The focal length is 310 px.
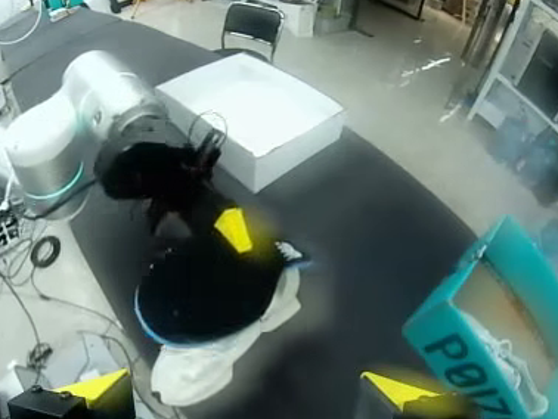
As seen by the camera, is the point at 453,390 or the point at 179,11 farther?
the point at 179,11

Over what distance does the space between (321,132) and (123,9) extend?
16.249 feet

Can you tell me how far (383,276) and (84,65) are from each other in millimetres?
615

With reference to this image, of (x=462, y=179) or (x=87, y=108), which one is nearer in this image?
(x=87, y=108)

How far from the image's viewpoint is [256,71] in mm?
783

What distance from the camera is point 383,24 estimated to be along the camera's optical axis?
3673mm

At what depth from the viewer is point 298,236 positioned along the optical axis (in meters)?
0.599

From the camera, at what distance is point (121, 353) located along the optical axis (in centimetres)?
103.4

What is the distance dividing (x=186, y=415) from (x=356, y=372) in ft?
0.940

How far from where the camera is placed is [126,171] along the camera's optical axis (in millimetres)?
258

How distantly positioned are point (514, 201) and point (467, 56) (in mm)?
1290

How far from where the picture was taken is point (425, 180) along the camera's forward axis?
6.242 feet

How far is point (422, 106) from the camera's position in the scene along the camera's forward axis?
2.432 meters

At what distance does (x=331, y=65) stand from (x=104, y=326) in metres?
2.687

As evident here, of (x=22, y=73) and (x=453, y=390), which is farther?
(x=22, y=73)

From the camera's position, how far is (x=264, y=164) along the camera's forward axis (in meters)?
0.609

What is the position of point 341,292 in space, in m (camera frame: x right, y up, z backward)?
(0.114, -0.146, -0.539)

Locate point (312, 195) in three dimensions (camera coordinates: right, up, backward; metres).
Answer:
(0.070, 0.031, -0.662)

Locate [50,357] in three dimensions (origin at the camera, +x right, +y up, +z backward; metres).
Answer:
(-1.010, -0.617, -0.991)

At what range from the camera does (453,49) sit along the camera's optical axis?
3612mm

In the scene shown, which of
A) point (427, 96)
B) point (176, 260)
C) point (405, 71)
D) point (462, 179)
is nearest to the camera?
point (176, 260)

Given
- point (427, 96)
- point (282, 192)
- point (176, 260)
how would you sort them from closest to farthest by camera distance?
point (176, 260) < point (282, 192) < point (427, 96)

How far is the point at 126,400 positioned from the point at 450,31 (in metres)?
6.155
